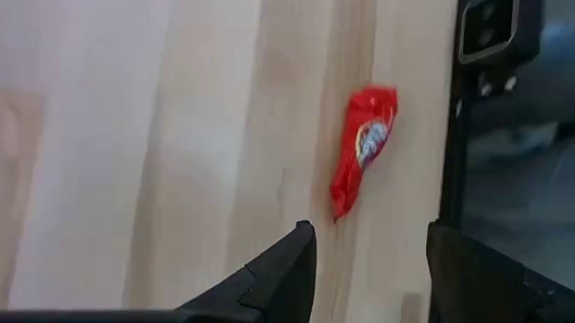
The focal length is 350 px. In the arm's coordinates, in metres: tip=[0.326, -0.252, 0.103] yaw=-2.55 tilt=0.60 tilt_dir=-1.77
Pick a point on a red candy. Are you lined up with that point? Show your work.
Red candy: at (373, 108)
Going straight down, the gripper lands at: (279, 218)
Gap right in the picture ≈ 0.053 m
Gap up in the picture ≈ 0.066 m
Picture right, in the arm's axes = (cos(yaw), sin(yaw)) = (cos(-2.55), sin(-2.55)) = (-0.830, -0.558)
Picture up, in the arm's axes = (-sin(yaw), cos(yaw)) = (0.558, -0.830)
Move = gap right * picture right + gap up * picture up = 0.053 * (-0.830, -0.558) + 0.066 * (0.558, -0.830) = (-0.007, -0.084) m
Goal = tip + move = (0.326, -0.252) + (-0.007, -0.084) = (0.319, -0.336) m
Length of the move = sqrt((-0.007)^2 + (-0.084)^2) = 0.084 m
Lined up (within 0.02 m)? 0.084 >= 0.02, so no
